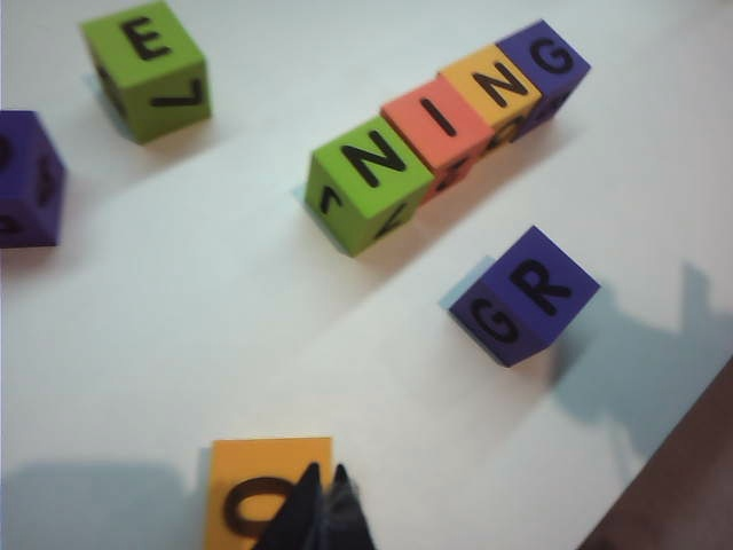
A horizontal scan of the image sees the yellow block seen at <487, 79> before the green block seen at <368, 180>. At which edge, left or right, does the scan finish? left
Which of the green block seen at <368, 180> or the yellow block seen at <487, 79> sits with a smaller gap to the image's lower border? the green block
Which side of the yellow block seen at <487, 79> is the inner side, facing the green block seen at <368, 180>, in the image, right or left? left
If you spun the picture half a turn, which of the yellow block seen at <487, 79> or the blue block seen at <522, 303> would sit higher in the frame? the blue block
